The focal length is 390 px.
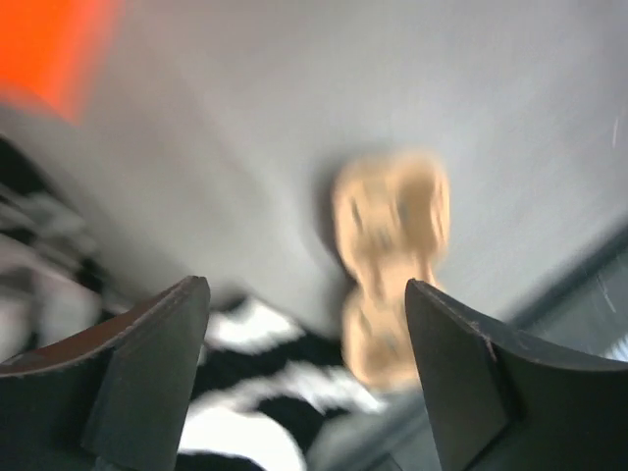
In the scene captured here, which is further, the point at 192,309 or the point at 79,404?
the point at 192,309

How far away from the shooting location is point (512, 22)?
38.0 cm

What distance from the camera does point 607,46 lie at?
0.405m

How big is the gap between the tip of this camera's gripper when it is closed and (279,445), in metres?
0.203

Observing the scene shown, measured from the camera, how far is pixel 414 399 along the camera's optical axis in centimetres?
43.4

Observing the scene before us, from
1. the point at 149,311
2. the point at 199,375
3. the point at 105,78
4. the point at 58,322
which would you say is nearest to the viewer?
the point at 149,311

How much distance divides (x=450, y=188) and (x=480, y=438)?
1.118 ft

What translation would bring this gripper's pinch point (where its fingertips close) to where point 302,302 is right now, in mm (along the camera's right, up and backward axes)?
(-9, -46, -234)

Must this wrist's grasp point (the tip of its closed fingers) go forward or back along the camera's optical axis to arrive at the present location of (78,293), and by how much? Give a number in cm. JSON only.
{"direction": "forward", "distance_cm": 11.8}

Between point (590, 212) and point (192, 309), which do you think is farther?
point (590, 212)

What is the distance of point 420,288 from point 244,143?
0.260m

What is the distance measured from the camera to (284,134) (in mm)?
354

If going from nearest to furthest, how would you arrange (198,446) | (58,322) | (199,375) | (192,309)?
(192,309) < (58,322) < (198,446) < (199,375)

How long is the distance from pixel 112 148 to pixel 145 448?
0.298 metres

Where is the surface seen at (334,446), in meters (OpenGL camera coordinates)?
(0.021, -0.228, -0.417)

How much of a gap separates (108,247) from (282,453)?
0.227 meters

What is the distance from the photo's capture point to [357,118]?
1.197ft

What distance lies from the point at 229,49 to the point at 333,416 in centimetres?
35.6

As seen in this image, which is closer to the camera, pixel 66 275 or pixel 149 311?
pixel 149 311

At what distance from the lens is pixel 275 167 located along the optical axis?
35.7 cm

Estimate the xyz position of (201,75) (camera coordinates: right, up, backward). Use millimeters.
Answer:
(-98, 141, -332)

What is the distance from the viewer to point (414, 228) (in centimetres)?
37.2

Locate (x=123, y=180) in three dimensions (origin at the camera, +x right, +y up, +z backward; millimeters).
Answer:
(-167, 50, -333)

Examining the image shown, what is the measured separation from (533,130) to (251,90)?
294mm

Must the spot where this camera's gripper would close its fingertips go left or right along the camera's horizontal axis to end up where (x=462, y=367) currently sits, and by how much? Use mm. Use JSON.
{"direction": "right", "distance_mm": 40}

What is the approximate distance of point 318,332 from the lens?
391 mm

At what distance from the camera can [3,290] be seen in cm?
22.4
